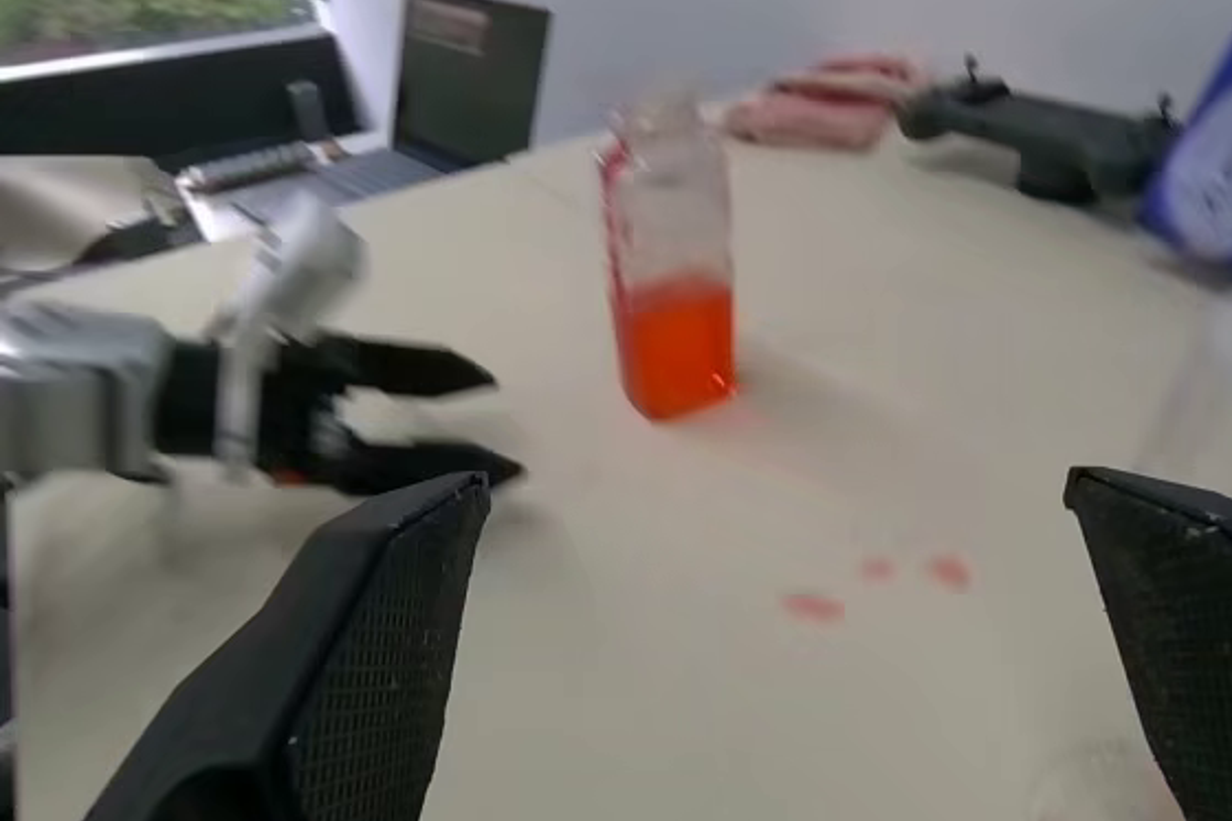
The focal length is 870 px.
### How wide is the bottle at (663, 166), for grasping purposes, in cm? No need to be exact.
6 cm, roughly.

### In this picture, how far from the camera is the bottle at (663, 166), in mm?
389 mm, roughly.

